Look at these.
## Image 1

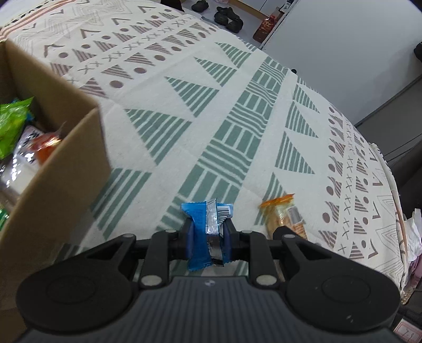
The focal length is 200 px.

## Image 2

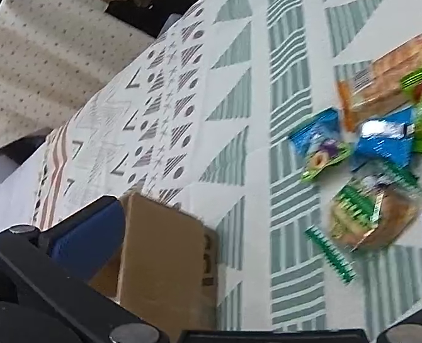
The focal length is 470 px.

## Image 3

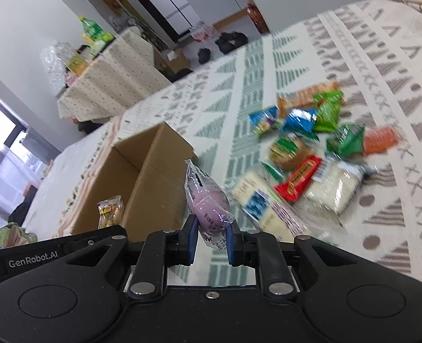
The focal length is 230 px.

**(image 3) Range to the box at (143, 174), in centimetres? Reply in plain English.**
I'd say 28.8cm.

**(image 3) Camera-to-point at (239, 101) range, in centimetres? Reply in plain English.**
It's 45.0cm away.

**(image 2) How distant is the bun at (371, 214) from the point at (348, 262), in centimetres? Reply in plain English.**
I get 4.1cm.

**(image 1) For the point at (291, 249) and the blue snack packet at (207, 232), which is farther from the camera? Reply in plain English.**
The blue snack packet at (207, 232), by depth.

